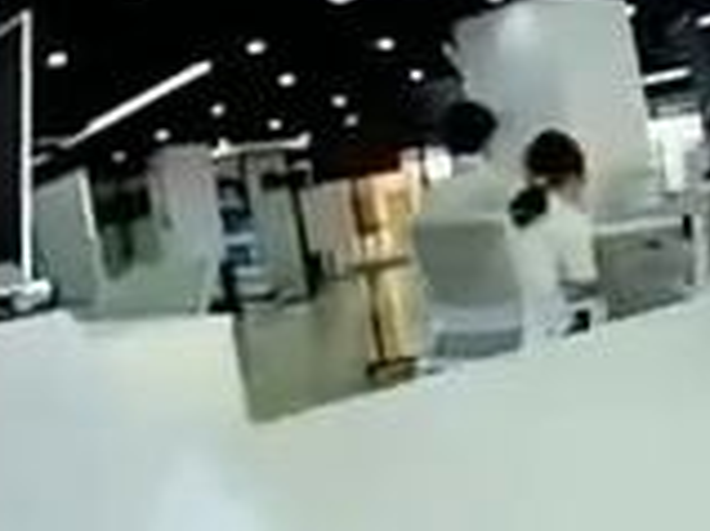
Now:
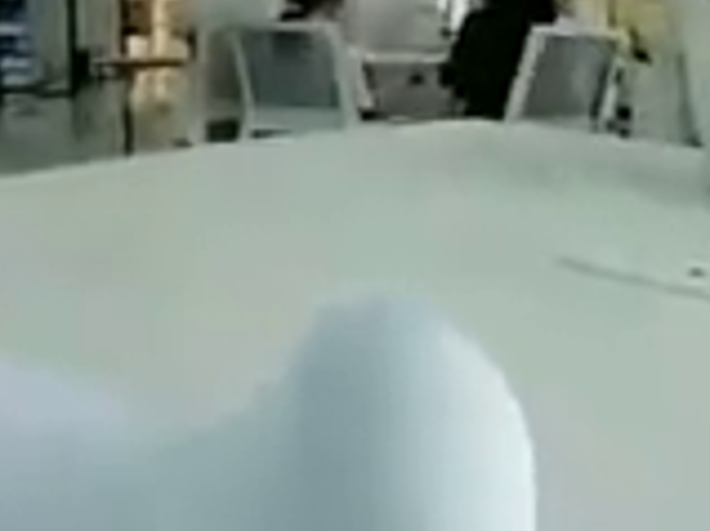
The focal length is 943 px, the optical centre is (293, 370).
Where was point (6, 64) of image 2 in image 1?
[241, 274]
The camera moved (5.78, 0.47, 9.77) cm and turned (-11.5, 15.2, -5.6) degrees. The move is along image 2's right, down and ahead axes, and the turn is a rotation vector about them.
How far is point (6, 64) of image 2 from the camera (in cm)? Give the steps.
Match in image 1: (241, 274)
Lens distortion: too large to triangulate
Estimated depth ≈ 445.4 cm
